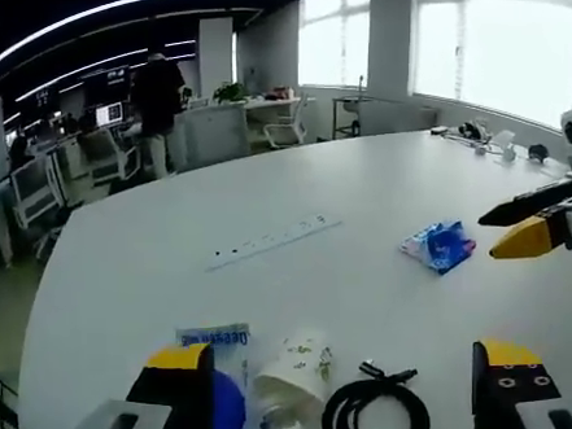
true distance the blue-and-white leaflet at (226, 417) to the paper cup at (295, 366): 10.2 cm
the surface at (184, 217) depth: 64.9 cm
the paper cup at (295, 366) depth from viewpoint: 22.4 cm
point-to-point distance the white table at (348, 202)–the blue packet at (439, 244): 25.9 cm
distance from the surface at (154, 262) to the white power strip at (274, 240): 24.7 cm
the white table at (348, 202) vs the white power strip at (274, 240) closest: the white power strip
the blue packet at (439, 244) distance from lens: 43.8 cm
